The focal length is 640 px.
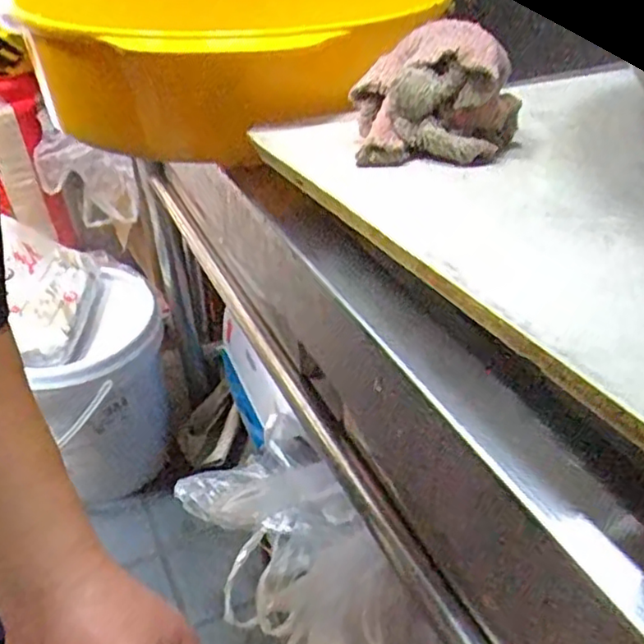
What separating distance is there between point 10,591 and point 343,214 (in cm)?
27.6

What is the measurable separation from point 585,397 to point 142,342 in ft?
3.247

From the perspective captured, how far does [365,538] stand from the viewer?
76.5 cm

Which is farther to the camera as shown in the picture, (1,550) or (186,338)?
(186,338)

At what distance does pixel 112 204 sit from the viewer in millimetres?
1266

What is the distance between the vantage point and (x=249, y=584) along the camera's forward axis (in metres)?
1.002

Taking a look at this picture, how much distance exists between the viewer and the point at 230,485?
83.2cm

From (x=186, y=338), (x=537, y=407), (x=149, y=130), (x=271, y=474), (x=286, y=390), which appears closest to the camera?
(x=537, y=407)

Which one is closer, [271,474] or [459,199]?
[459,199]

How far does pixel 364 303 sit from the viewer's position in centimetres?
25.8

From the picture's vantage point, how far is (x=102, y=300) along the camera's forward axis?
3.599ft

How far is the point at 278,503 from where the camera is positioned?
0.792m

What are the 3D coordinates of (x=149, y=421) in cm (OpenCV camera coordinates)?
(-30.3, 17.6, 113.5)

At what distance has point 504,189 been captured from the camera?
27.2 cm

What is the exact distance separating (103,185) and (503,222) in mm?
1137

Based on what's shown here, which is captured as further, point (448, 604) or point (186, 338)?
point (186, 338)

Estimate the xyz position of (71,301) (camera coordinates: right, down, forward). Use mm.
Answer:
(-400, -32, 1032)

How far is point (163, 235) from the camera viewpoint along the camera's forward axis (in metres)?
1.097

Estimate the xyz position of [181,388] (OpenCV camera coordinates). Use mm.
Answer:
(-262, 124, 1209)

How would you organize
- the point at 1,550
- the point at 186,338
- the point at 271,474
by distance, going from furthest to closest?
1. the point at 186,338
2. the point at 271,474
3. the point at 1,550

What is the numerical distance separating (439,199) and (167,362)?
37.80 inches

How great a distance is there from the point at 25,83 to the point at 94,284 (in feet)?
1.757

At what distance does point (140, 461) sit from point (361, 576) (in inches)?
20.46
